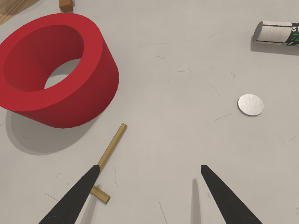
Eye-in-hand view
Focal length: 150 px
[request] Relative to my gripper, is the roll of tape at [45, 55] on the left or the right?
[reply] left
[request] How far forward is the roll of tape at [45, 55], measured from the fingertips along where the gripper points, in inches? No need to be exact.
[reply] 3
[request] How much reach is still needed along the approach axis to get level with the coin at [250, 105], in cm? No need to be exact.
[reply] 4
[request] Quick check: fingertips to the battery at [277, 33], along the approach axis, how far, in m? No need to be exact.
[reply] 0.06
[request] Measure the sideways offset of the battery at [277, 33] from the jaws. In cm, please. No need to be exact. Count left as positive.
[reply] -13
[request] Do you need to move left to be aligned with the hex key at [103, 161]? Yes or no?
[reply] Yes
